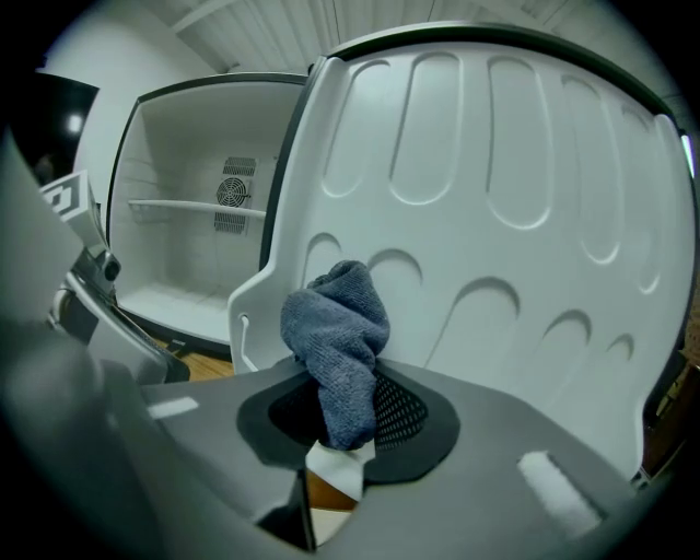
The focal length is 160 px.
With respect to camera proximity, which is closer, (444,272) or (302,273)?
(444,272)

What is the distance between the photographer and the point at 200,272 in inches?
14.49

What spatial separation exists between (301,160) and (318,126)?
0.121 feet

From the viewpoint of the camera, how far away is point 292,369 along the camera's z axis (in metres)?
0.079

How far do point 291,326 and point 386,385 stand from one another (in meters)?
0.062

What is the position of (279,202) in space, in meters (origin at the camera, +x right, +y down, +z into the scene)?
(-0.064, -0.063, 0.127)

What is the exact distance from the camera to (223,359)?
0.758 feet

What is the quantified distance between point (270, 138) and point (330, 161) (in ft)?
1.056

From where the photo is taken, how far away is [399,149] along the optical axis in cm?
9.3

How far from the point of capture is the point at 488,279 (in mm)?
77

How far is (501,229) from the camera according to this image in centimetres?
7.0

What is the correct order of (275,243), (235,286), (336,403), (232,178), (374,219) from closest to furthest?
(336,403) < (374,219) < (275,243) < (232,178) < (235,286)

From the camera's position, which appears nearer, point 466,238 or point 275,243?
point 466,238

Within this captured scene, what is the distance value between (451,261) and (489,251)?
0.074 ft

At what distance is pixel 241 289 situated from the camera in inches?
4.67

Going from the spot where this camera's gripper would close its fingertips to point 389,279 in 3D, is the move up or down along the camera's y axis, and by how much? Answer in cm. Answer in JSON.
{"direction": "up", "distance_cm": 5.1}

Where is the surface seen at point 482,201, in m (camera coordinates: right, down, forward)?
(0.072, -0.042, 0.074)

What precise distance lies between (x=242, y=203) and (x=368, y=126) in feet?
1.252

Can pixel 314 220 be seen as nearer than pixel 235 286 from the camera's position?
Yes

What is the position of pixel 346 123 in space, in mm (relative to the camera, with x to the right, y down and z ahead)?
(-7, -132, 111)

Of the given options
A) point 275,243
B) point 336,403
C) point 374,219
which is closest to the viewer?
point 336,403

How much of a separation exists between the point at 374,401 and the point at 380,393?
0.036ft

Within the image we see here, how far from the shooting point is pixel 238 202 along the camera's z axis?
13.42 inches

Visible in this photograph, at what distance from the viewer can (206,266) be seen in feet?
1.210

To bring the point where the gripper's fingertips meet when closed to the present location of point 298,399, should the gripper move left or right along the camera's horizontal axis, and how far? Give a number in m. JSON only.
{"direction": "left", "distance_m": 0.020}

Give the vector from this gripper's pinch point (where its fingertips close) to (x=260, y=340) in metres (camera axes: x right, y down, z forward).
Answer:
(-0.080, 0.007, 0.030)

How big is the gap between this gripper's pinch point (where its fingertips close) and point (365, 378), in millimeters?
29
